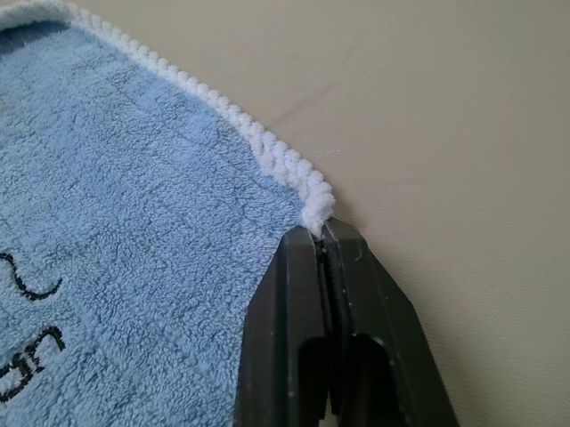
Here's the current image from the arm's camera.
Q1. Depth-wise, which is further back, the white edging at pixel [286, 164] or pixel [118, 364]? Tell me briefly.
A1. The white edging at pixel [286, 164] is farther.

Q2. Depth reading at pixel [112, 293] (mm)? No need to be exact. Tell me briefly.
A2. Estimated at 95 mm.

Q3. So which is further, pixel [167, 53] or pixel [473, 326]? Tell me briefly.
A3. Farther: pixel [167, 53]

